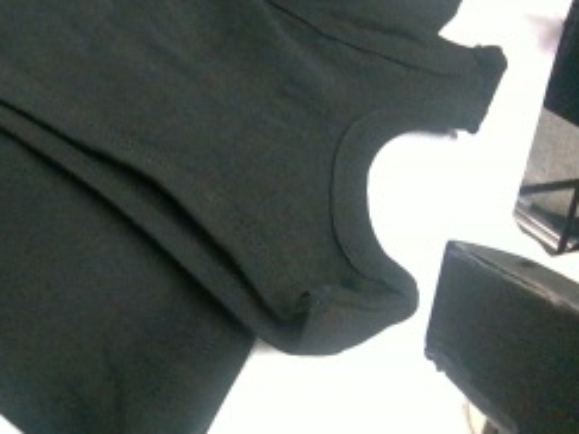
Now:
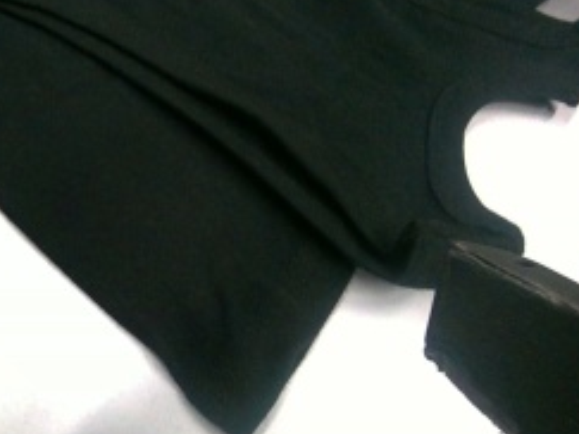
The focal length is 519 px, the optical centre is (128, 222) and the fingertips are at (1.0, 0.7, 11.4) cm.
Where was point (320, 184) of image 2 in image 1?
[220, 249]
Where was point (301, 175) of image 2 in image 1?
[202, 238]
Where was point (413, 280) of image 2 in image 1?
[311, 350]
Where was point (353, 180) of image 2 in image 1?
[255, 239]
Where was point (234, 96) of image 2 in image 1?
[133, 155]
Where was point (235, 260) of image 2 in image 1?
[133, 339]
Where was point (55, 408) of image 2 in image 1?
out of view
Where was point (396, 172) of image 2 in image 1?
[300, 224]
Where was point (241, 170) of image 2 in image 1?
[141, 236]
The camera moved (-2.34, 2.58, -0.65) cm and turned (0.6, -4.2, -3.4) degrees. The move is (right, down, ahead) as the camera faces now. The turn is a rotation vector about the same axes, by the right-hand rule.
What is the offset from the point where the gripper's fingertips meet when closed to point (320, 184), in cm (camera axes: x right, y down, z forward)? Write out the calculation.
Same point in image 1: (220, 249)
Lens distortion: small
Without the rotation = (220, 249) rotated by (-0.6, 4.2, 3.4) degrees = (258, 262)
Disparity in y = 262 - 184 = 78 px
Pixels from centre = 262 - 222 = 40 px
Depth = (focal length * move down - pixels from centre * move ahead) / disparity = (519 * 2.58 - 40 * (-0.65)) / 78 = (1339.02 - (-26)) / 78 = 1365.02 / 78 = 17.5 cm
Right of the camera = (x - centre x) * depth / focal length = (320 - 128) * 17.5 / 519 = 6.5 cm
Down from the camera = (y - centre y) * depth / focal length = (184 - 222) * 17.5 / 519 = -1.3 cm
Offset = (right, down, depth) - fingertips = (6.5, -1.3, 17.5) - (1.0, 0.7, 11.4) = (5.5, -2.0, 6.1) cm
Would closing now pinch that exact spot? no
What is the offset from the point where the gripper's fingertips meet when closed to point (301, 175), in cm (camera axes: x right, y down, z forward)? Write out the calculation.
Same point in image 1: (202, 238)
Lens distortion: small
Without the rotation = (202, 238) rotated by (-0.6, 4.2, 3.4) degrees = (240, 249)
Disparity in y = 249 - 175 = 74 px
Pixels from centre = 249 - 222 = 27 px
Depth = (focal length * move down - pixels from centre * move ahead) / disparity = (519 * 2.58 - 27 * (-0.65)) / 74 = (1339.02 - (-17.55)) / 74 = 1356.57 / 74 = 18.3 cm
Right of the camera = (x - centre x) * depth / focal length = (301 - 128) * 18.3 / 519 = 6.1 cm
Down from the camera = (y - centre y) * depth / focal length = (175 - 222) * 18.3 / 519 = -1.7 cm
Offset = (right, down, depth) - fingertips = (6.1, -1.7, 18.3) - (1.0, 0.7, 11.4) = (5.1, -2.4, 6.9) cm
Would closing now pinch that exact spot? no
